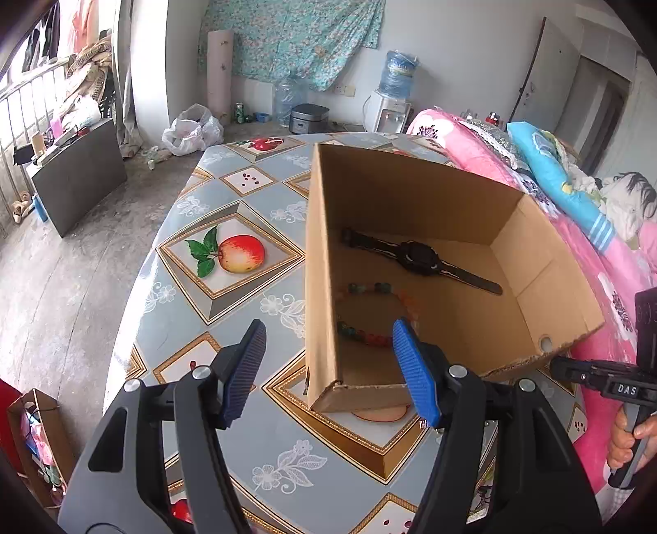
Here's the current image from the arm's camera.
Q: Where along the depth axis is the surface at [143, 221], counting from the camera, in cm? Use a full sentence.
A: The camera is separated from the surface at [143, 221] by 88.1 cm.
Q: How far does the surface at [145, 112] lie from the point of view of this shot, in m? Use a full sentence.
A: The estimated depth of the surface at [145, 112] from the camera is 1.092 m.
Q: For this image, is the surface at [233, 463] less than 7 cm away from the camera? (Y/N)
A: N
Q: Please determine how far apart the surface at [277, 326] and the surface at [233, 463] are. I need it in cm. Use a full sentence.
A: In the real scene, the surface at [277, 326] and the surface at [233, 463] are separated by 12.9 cm, point to point.
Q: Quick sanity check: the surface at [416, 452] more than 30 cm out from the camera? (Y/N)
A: N
